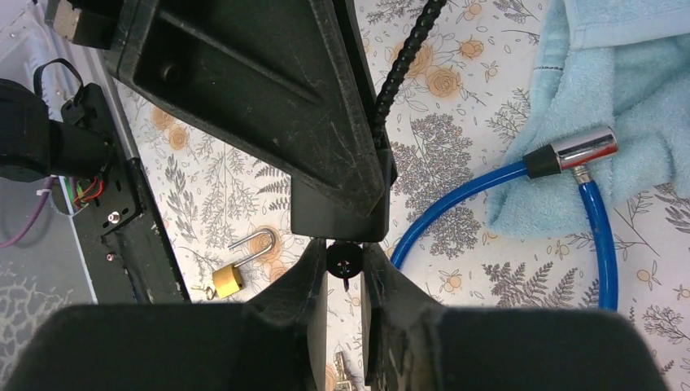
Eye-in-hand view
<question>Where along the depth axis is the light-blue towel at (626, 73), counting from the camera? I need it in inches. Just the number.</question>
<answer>10.7</answer>
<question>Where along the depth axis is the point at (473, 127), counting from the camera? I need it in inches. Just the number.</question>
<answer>12.4</answer>
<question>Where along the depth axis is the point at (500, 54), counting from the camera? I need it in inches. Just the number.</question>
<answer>12.4</answer>
